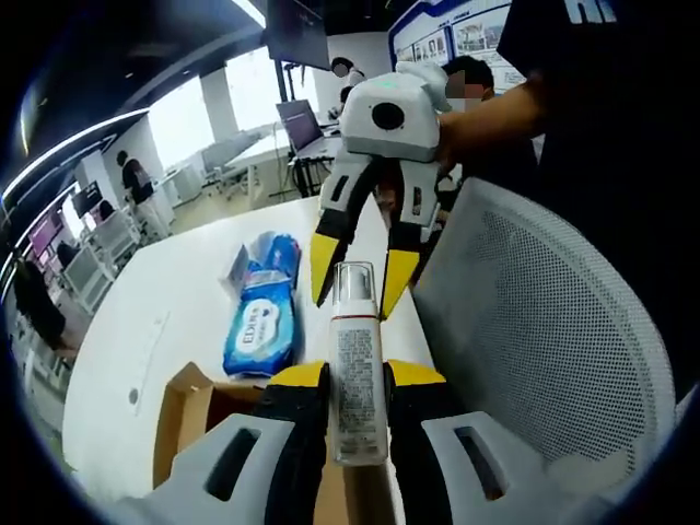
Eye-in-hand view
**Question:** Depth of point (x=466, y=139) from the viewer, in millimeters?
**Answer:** It's about 227mm away.

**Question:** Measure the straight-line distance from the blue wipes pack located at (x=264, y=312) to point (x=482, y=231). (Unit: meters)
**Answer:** roughly 0.347m

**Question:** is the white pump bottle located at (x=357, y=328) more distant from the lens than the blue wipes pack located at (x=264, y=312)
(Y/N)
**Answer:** N

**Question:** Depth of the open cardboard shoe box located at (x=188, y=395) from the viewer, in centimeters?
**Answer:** The depth is 23.5cm.

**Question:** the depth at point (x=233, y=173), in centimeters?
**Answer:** Estimated at 317.5cm.

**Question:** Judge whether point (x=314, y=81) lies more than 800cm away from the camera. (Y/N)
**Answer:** N

